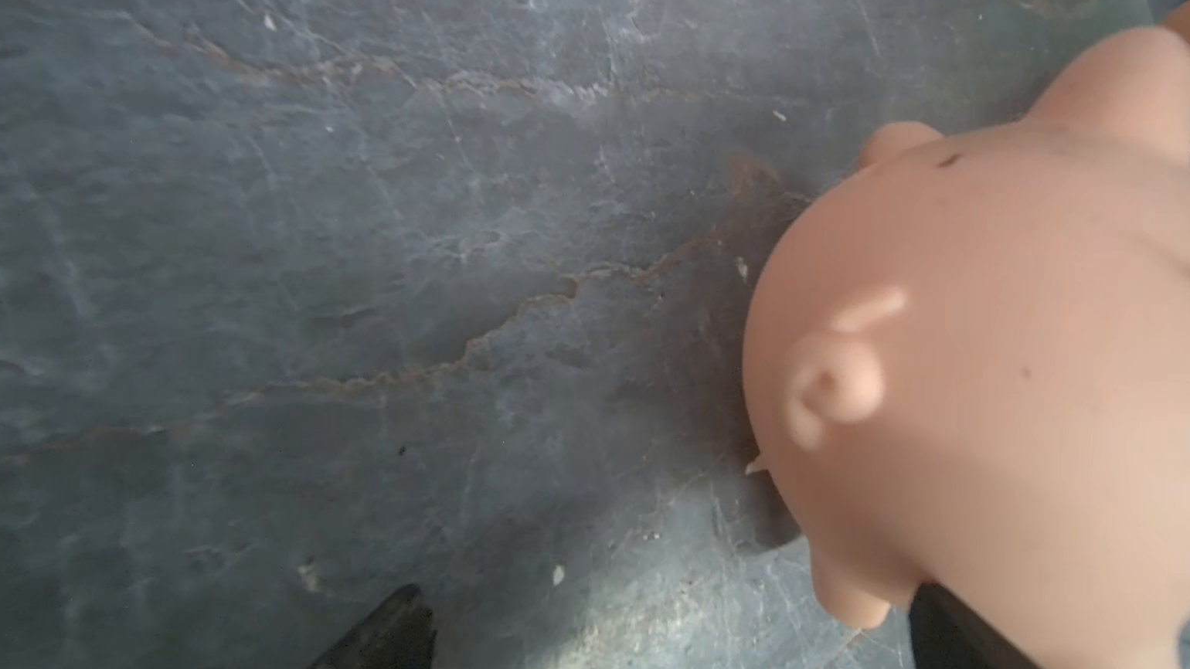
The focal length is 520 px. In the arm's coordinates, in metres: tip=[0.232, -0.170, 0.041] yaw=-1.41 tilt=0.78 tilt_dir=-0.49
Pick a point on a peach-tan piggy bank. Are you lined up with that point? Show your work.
Peach-tan piggy bank: at (1021, 354)
Going straight down, the gripper lands at: (590, 542)
Offset right in the image ≈ 0.036 m
Offset up in the image ≈ 0.040 m
Image right, in the arm's axes = (cos(yaw), sin(yaw)) = (cos(-1.41), sin(-1.41)) = (0.160, -0.987)
Image up, in the arm's axes = (-sin(yaw), cos(yaw)) = (0.987, 0.160)
Move = offset right · image right + offset up · image up = 0.036 · (0.160, -0.987) + 0.040 · (0.987, 0.160) = (0.045, -0.029) m
New position = tip + move = (0.232, -0.170) + (0.045, -0.029) = (0.277, -0.199) m
Length of the move = √(0.045² + (-0.029)²) = 0.054 m
Lined up (within 0.02 m)? 0.054 ≥ 0.02, so no
